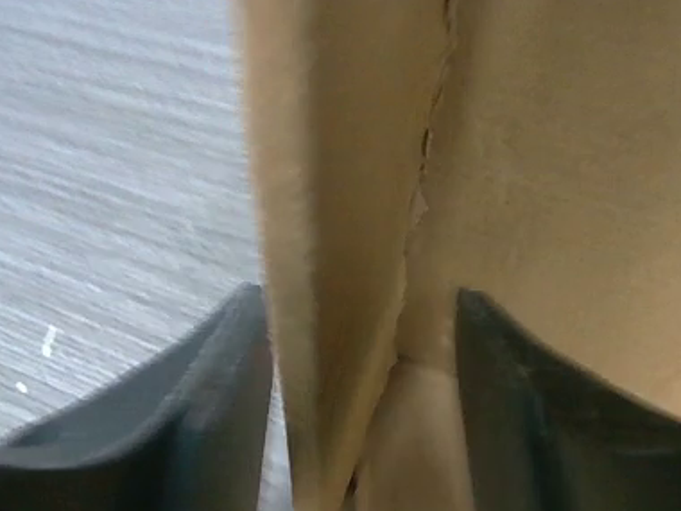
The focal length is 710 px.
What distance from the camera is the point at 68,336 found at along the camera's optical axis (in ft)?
0.838

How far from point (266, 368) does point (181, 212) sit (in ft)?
0.476

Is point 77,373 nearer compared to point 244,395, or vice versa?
point 244,395

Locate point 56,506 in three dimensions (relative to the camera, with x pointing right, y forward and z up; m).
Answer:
(-0.020, 0.050, -0.017)

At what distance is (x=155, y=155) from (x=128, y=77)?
47 mm

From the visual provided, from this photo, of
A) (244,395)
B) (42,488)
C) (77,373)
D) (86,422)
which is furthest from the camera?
(77,373)

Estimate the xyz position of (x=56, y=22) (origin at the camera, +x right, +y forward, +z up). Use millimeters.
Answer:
(-134, 334, 110)

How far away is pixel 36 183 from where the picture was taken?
0.291m

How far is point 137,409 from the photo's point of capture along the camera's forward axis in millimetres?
88

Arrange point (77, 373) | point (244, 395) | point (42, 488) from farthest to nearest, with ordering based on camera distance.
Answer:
point (77, 373) → point (244, 395) → point (42, 488)

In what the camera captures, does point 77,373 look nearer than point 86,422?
No

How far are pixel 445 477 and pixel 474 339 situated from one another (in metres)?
0.098

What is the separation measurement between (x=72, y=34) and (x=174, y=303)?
0.155m

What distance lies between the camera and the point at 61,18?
0.335 meters

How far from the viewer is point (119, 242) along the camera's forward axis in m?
0.271

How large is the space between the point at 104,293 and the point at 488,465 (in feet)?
0.602

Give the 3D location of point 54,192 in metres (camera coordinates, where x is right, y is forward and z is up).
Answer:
(-0.114, 0.287, 0.025)

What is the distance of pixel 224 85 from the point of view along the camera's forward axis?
299mm

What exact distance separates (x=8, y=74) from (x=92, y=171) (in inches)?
3.08

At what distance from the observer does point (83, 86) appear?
0.312 m

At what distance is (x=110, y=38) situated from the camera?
323 millimetres

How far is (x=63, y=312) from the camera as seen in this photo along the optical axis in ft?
0.855
